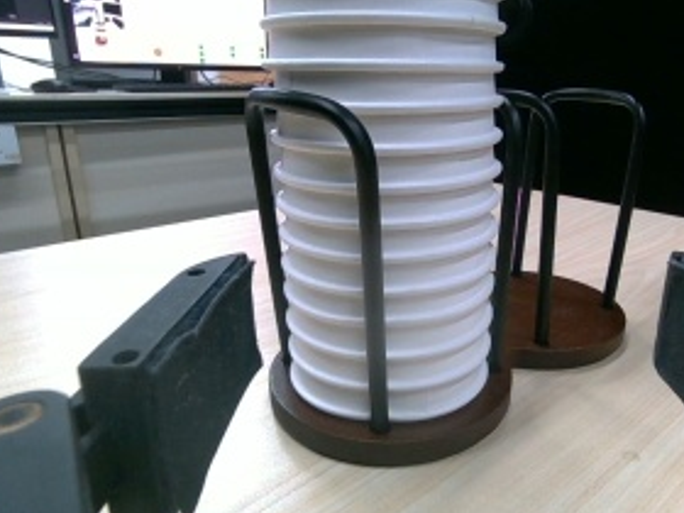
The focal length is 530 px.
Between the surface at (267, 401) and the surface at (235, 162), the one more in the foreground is the surface at (267, 401).
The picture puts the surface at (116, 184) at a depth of 142.1 centimetres.
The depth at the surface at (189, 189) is 152.4 centimetres.
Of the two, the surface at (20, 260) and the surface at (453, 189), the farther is the surface at (20, 260).
